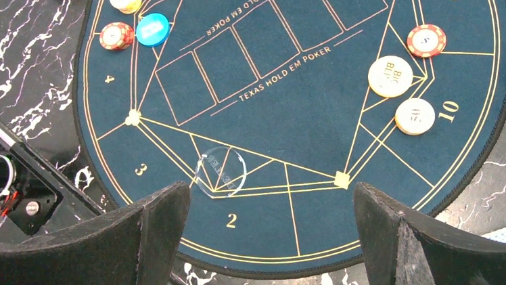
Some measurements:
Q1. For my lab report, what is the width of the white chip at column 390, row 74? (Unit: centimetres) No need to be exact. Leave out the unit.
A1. 5

